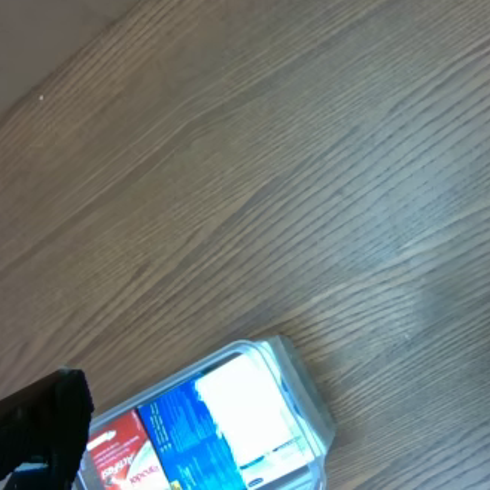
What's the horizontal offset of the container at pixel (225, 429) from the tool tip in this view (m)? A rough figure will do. 0.08 meters left.
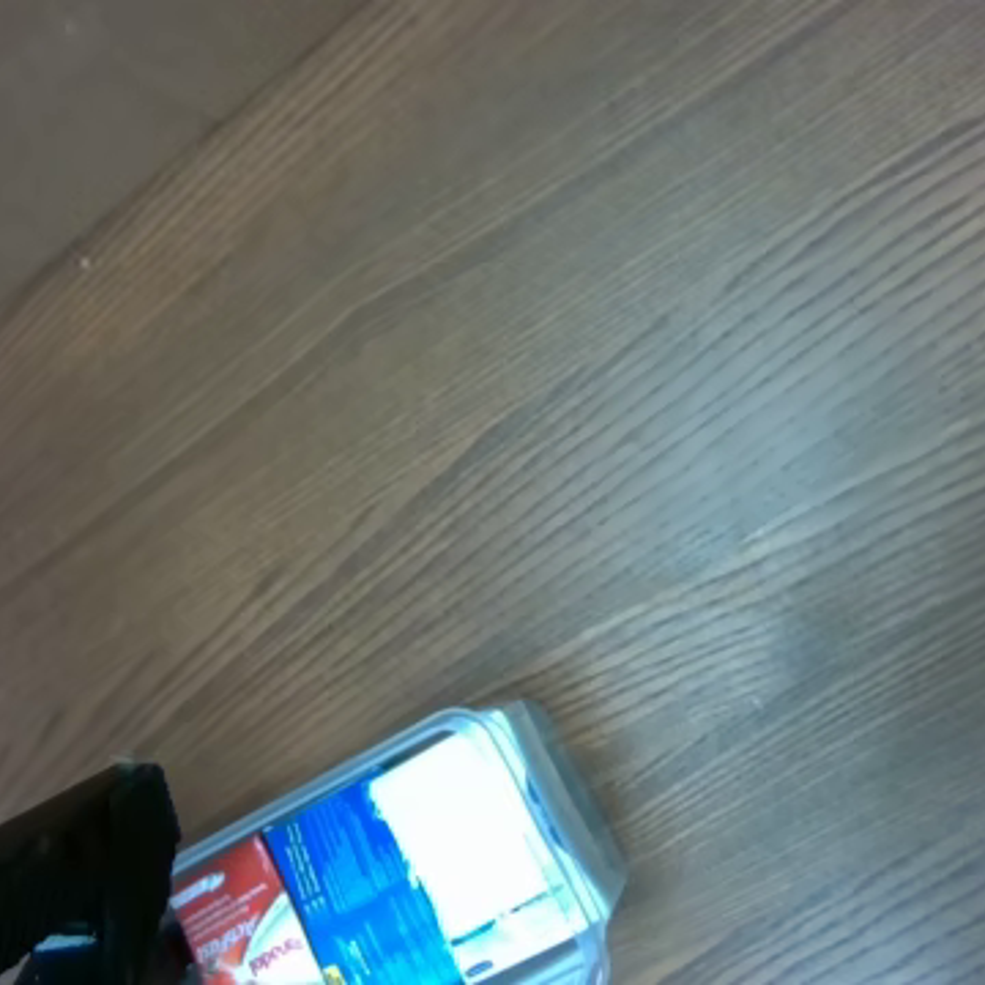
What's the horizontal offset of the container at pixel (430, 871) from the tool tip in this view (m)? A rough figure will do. 0.08 meters left.
